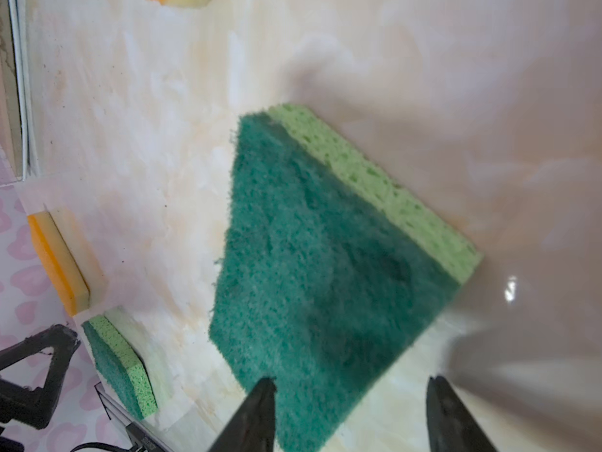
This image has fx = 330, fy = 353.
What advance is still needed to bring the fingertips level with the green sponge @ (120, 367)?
Approx. 16.9 cm
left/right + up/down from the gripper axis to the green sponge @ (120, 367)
Left by 23.0 cm, down by 19.5 cm
